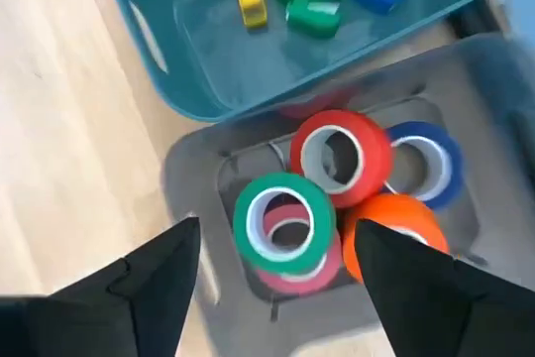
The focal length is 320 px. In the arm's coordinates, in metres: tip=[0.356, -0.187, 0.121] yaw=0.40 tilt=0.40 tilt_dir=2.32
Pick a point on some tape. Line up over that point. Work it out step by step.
Tape: at (276, 259)
Where the gripper would land: (289, 207)
Offset right in the image ≈ -0.007 m
Offset up in the image ≈ -0.029 m
Image right, in the arm's axes = (cos(yaw), sin(yaw)) = (cos(0.40), sin(0.40)) = (0.921, 0.389)
Image up, in the arm's axes = (-sin(yaw), cos(yaw)) = (-0.389, 0.921)
Move = offset right × image right + offset up × image up = -0.007 × (0.921, 0.389) + (-0.029) × (-0.389, 0.921) = (0.005, -0.029) m
Target = tip + move = (0.356, -0.187) + (0.005, -0.029) = (0.361, -0.216) m
Length of the move = √(0.005² + (-0.029)²) = 0.029 m
Already lined up (within 0.02 m)? 0.029 ≥ 0.02, so no
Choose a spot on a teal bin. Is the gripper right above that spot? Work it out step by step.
Teal bin: at (228, 69)
Where the gripper would land: (289, 207)
Offset right in the image ≈ -0.048 m
Offset up in the image ≈ 0.103 m
Image right, in the arm's axes = (cos(yaw), sin(yaw)) = (cos(0.40), sin(0.40)) = (0.921, 0.389)
Image up, in the arm's axes = (-sin(yaw), cos(yaw)) = (-0.389, 0.921)
Move = offset right × image right + offset up × image up = -0.048 × (0.921, 0.389) + 0.103 × (-0.389, 0.921) = (-0.084, 0.076) m
Target = tip + move = (0.356, -0.187) + (-0.084, 0.076) = (0.272, -0.111) m
Length of the move = √((-0.084)² + 0.076²) = 0.113 m
Lined up (within 0.02 m)? 0.113 ≥ 0.02, so no
